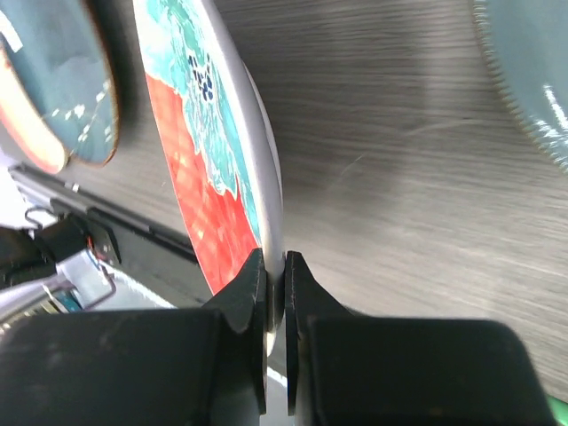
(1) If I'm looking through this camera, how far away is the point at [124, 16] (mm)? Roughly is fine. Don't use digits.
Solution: Two hundred seventy-three millimetres.
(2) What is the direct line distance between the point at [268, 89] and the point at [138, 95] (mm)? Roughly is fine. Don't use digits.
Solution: One hundred fifty-four millimetres.
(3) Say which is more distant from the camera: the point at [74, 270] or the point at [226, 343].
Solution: The point at [74, 270].
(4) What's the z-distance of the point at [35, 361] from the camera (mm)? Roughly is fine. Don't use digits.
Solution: Thirty-one millimetres.
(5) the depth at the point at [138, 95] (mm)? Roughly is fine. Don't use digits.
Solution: Three hundred eleven millimetres.
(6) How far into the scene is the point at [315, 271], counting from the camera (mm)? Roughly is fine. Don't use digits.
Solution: Two hundred seventy-four millimetres.
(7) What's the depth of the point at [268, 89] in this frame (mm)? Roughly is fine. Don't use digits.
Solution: Two hundred twenty millimetres.
